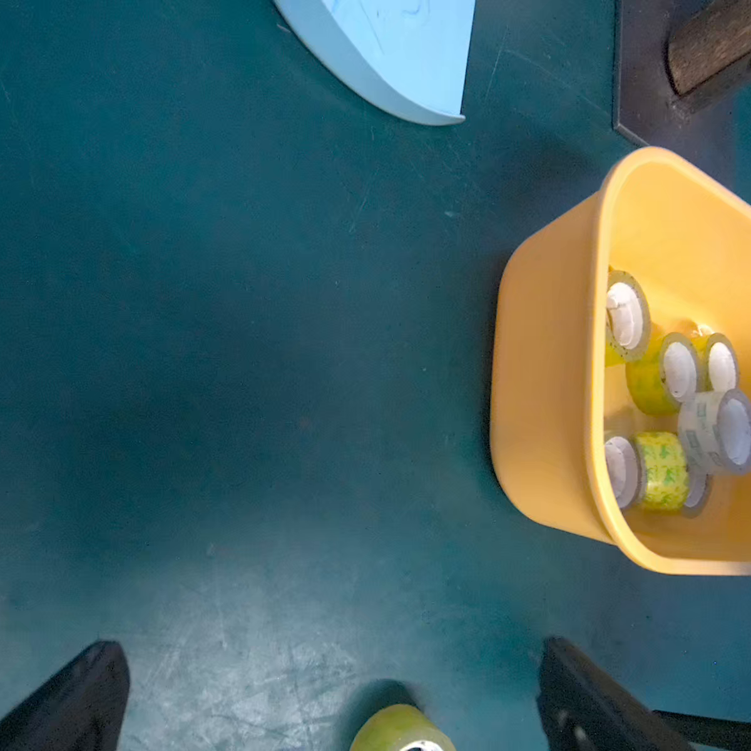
From where the picture was taken, the tape roll @ (718,426) is about 22.3 centimetres away.
For the tool tip to get to the yellow box @ (722,270), move it 22.2 centimetres to the right, 4.3 centimetres up and 18.3 centimetres forward.
The left-right offset of the tape roll @ (718,426) with respect to the end effector is 20.5 centimetres to the right.
